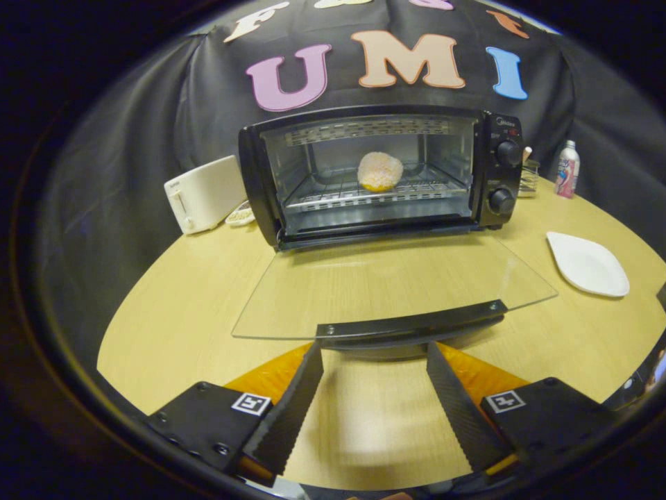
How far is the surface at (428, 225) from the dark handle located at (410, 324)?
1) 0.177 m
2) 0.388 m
1) 0.177 m
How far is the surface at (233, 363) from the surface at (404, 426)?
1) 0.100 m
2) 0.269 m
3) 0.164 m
3) 0.164 m
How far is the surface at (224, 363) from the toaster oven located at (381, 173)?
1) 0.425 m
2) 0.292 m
2) 0.292 m
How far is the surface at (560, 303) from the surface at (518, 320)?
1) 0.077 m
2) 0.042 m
1) 0.077 m
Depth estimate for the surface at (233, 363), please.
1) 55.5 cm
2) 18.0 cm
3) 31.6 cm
2) 18.0 cm
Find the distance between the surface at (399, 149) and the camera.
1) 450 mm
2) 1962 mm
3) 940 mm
1) 450 mm
